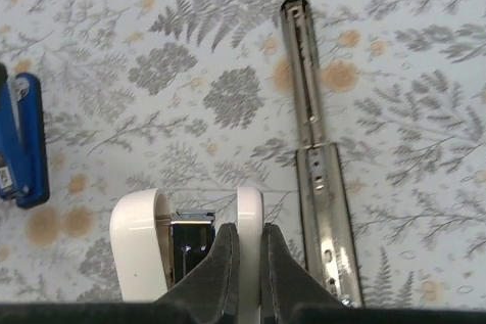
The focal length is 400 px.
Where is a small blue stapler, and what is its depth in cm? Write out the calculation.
Position in the image: (7, 102)
Edge pixels: (2, 65), (22, 208)
Span in the image = √((22 − 2)² + (208 − 65)²) = 144 px
Physical span ≈ 14.7 cm
Distance from the camera = focal length × physical span / span in the image = 400 × 14.7 / 144 = 40.8 cm
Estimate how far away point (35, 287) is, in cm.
38.3
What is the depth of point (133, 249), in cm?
13.0
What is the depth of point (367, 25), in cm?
35.9
